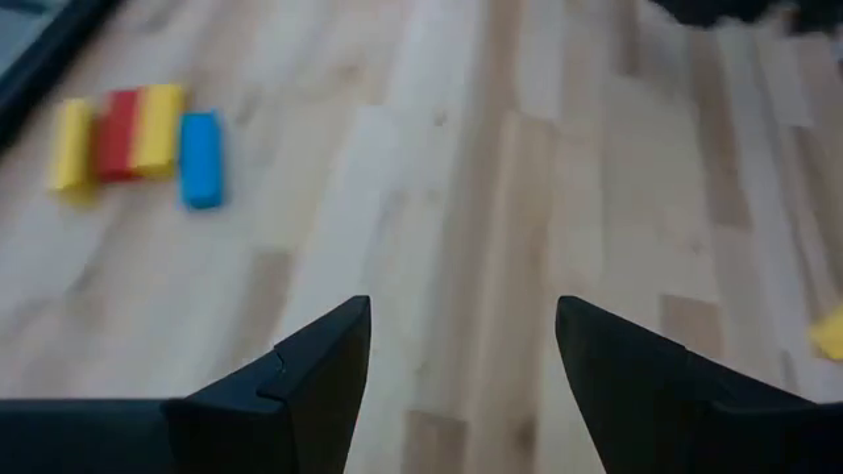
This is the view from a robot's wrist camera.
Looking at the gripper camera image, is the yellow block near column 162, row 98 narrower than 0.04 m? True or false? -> true
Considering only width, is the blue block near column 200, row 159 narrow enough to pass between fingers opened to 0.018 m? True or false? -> false
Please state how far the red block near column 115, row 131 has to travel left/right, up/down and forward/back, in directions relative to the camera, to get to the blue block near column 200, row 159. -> 0.063 m to the right, 0.021 m down, 0.002 m back
